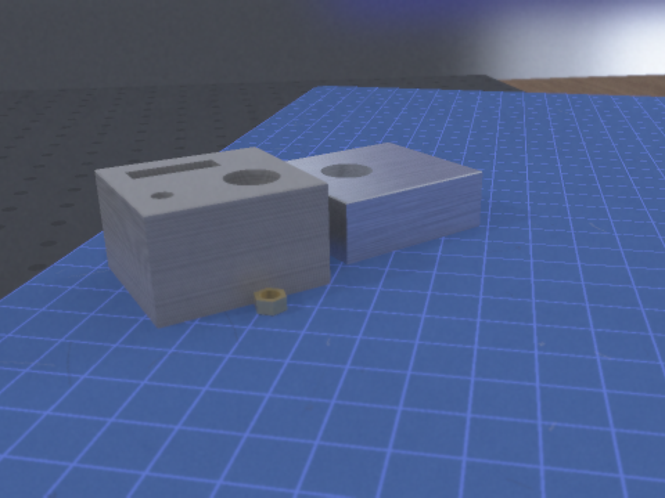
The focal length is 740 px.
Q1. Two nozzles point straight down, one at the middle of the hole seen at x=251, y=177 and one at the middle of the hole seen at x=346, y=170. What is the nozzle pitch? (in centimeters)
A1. 6.0

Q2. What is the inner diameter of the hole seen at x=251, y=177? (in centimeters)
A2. 1.9

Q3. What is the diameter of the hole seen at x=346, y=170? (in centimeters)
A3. 2.1

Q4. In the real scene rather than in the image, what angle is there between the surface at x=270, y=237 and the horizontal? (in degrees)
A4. 90

